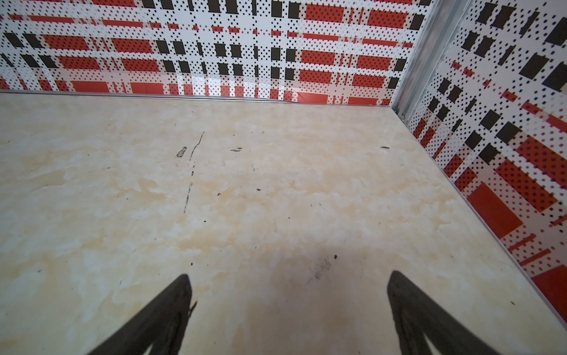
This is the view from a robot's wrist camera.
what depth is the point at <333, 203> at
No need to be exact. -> I'd estimate 24 cm.
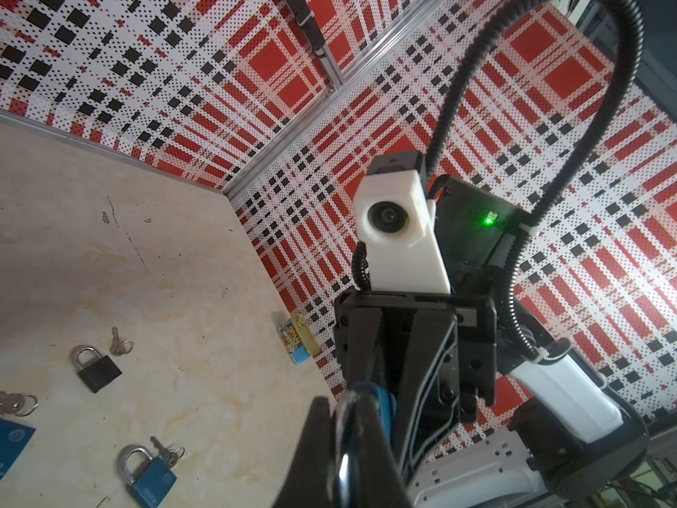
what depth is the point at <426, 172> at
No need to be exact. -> I'd estimate 17 cm.
